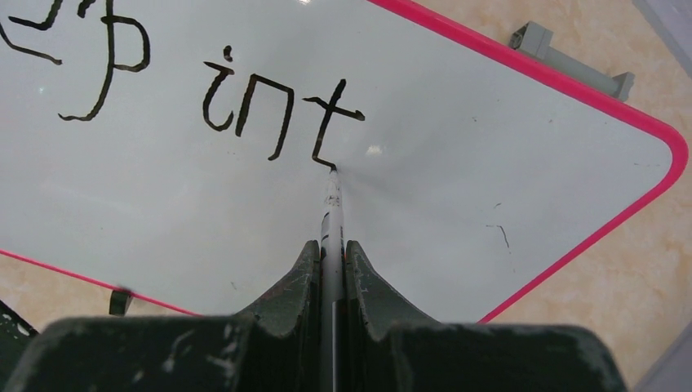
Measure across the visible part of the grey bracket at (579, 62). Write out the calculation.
True span ≈ 13.9 cm
Endpoints: (516, 32), (631, 87)
Span in the image = √((631 - 516)² + (87 - 32)²) = 127 px
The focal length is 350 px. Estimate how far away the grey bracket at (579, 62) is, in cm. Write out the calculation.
Depth = focal length × true span / span in the image = 350 × 13.9 / 127 = 38.3 cm
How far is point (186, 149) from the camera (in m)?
0.194
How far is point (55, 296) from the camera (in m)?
0.330
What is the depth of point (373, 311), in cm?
7.5
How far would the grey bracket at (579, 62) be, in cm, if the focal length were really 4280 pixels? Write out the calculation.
Depth = focal length × true span / span in the image = 4280 × 13.9 / 127 = 468.4 cm
